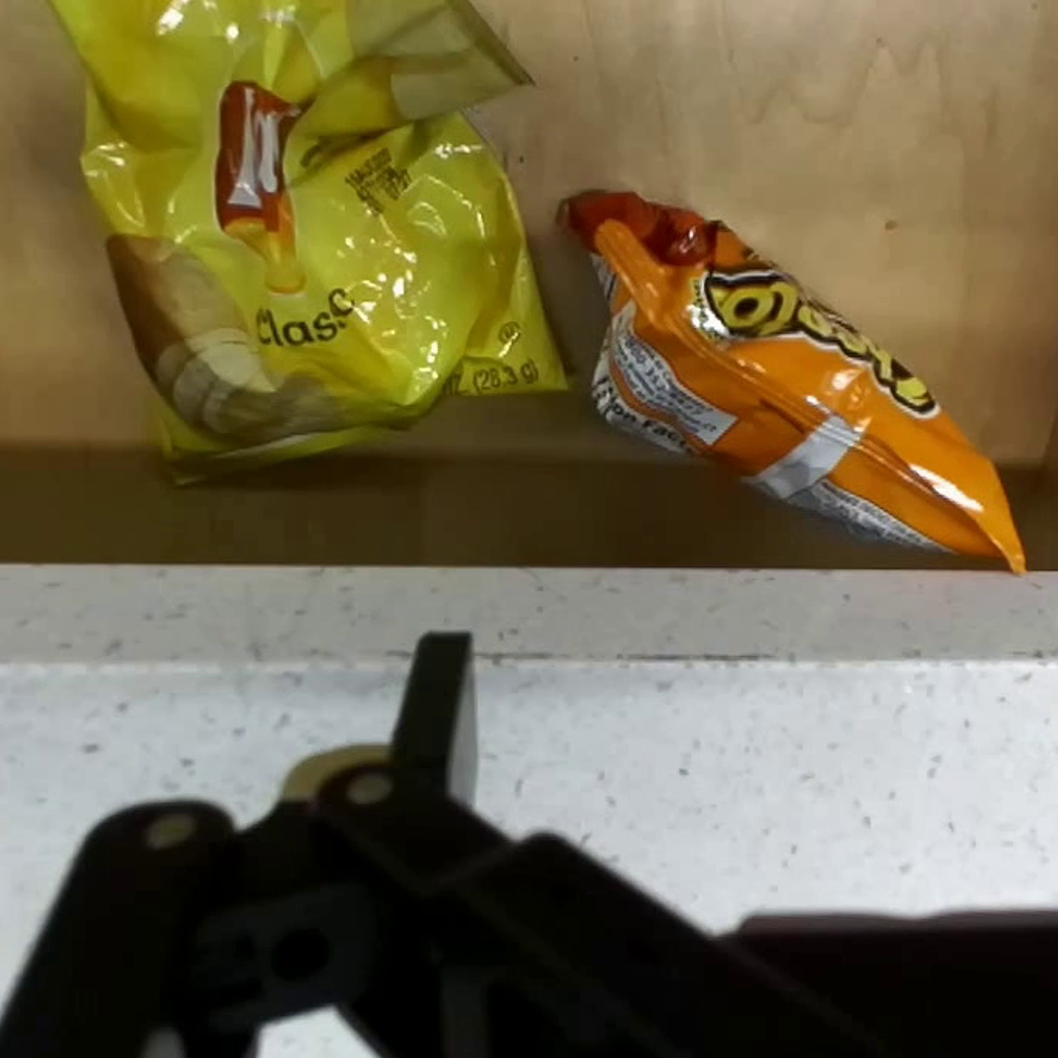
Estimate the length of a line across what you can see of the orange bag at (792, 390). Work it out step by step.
True size ~ 4.2 cm
Edge pixels: (751, 483), (829, 309)
Apparent size = sqrt((829 - 751)**2 + (483 - 309)**2) = 191 px
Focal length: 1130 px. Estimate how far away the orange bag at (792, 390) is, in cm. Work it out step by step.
Depth = focal length * true size / apparent size = 1130 * 4.2 / 191 = 24.8 cm
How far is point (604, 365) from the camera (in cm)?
26.5
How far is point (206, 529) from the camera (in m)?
0.352
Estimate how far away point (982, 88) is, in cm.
31.5
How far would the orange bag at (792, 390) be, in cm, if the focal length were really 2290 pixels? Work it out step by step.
Depth = focal length * true size / apparent size = 2290 * 4.2 / 191 = 50.4 cm
